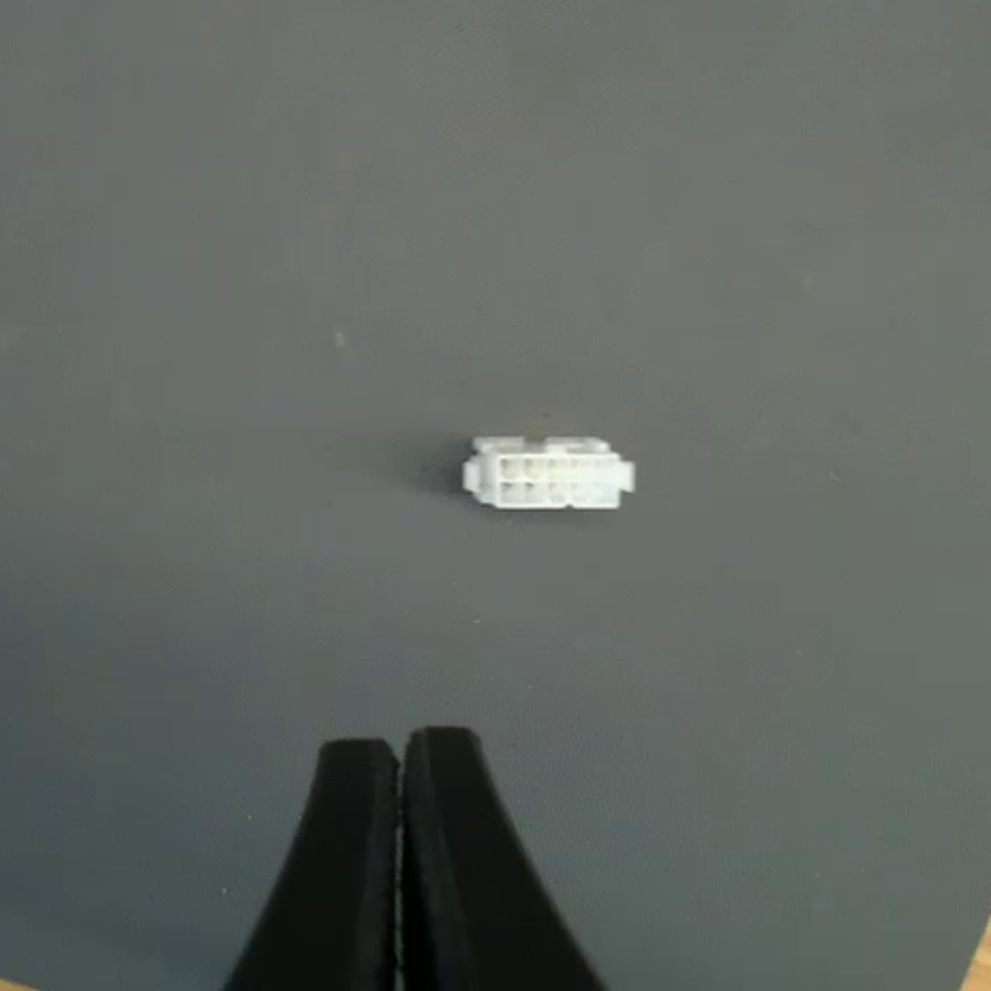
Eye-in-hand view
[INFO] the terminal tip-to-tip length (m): 0.032
